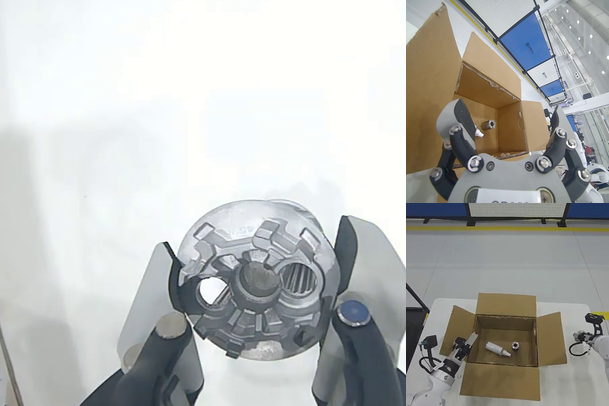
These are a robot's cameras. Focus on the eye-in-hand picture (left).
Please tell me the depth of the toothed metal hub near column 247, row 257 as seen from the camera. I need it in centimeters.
around 9.9 centimeters
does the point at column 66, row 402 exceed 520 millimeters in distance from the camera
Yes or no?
no
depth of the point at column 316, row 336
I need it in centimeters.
around 9.5 centimeters
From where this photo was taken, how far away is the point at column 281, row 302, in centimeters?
around 10.0 centimeters
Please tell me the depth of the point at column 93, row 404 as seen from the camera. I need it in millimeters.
around 80 millimeters
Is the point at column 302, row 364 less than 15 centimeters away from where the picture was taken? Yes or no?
no
